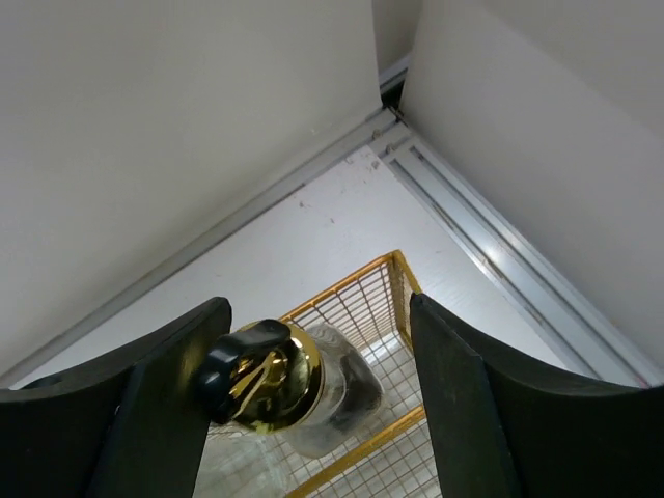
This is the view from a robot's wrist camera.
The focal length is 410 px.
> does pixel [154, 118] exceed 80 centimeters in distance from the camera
Nope.
